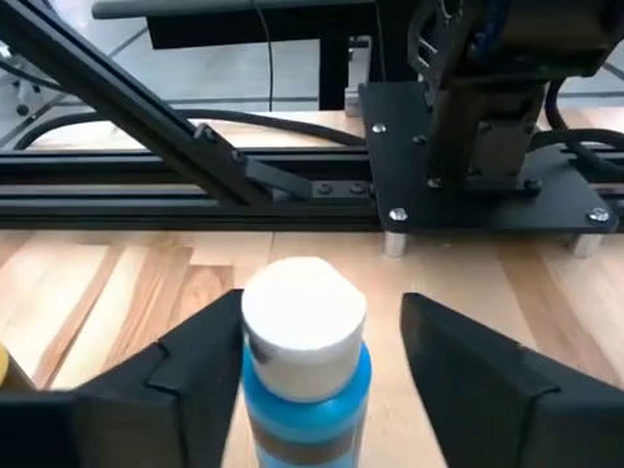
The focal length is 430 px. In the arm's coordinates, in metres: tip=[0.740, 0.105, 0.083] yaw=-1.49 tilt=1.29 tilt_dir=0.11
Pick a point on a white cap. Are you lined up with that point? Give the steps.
White cap: at (306, 351)
Where the gripper would land if lowered straight down: (328, 307)
Error right in the image: about -0.006 m
Error up in the image: about -0.024 m
Image right, in the arm's axes = (cos(yaw), sin(yaw)) = (cos(-1.49), sin(-1.49)) = (0.081, -0.997)
Image up, in the arm's axes = (-sin(yaw), cos(yaw)) = (0.997, 0.081)
Move = error right * image right + error up * image up = -0.006 * (0.081, -0.997) + (-0.024) * (0.997, 0.081) = (-0.024, 0.004) m
Target = tip + move = (0.740, 0.105) + (-0.024, 0.004) = (0.716, 0.109) m
Length of the move = sqrt((-0.024)^2 + 0.004^2) = 0.024 m
Lined up (within 0.02 m)? 0.024 >= 0.02, so no
